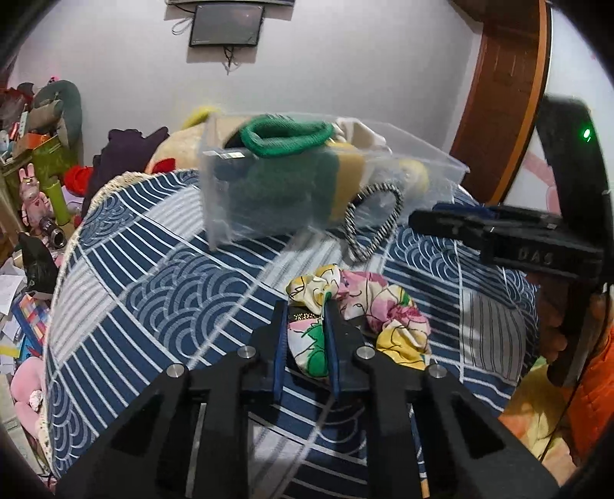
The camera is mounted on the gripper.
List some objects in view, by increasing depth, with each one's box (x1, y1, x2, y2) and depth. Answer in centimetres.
1. clear plastic box: [199, 115, 468, 250]; 15.1 cm
2. dark purple cloth: [81, 127, 170, 217]; 48.1 cm

